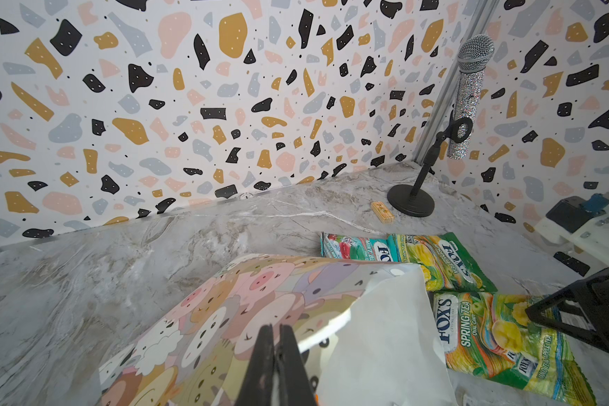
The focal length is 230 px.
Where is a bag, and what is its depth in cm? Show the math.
Location: (497, 347)
Edge pixels: (504, 384), (531, 296)
Apparent span = √((531 - 504)² + (384 - 296)²) = 92 px
Real span ≈ 11.6 cm
Depth = focal length · real span / apparent span = 230 · 11.6 / 92 = 29.0 cm
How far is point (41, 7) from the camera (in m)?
0.32
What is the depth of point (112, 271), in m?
0.44
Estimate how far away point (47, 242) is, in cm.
48.7
